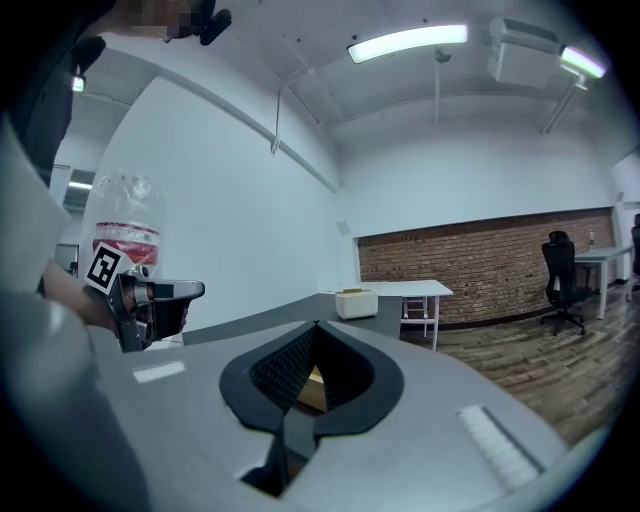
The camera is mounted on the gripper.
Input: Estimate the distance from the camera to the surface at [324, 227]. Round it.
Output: 175 centimetres
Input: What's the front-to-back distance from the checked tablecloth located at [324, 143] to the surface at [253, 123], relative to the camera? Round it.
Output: Not visible
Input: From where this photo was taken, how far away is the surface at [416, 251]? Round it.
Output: 184 centimetres
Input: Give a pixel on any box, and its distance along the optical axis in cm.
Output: [312, 385], 22 centimetres
